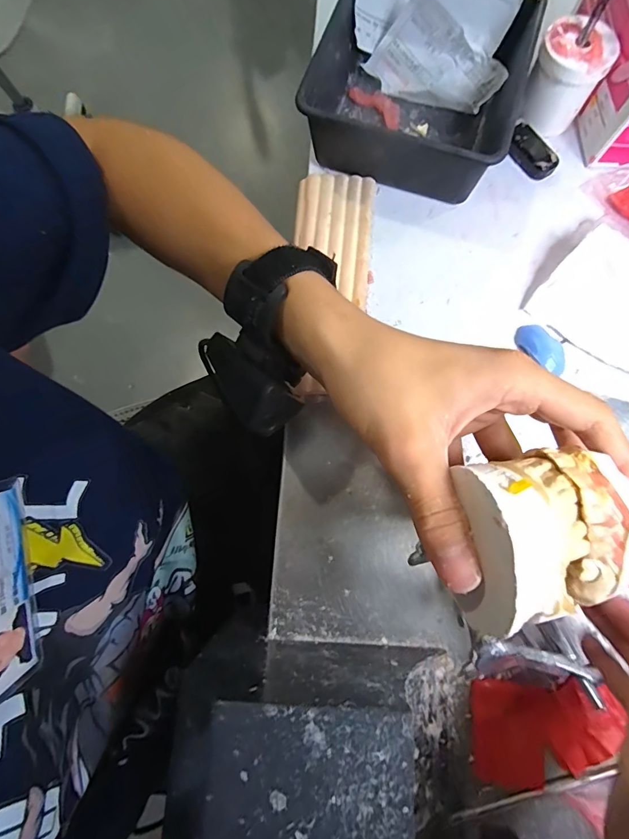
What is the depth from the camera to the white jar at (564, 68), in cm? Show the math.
Edge pixels: (600, 20), (524, 123)
True size across the view ≈ 10.6 cm
Size in the image = √((600 - 524)² + (123 - 20)²) = 128 px
Focal length ≈ 420 px
Distance from the camera = focal length · true size / size in the image = 420 · 10.6 / 128 = 34.8 cm
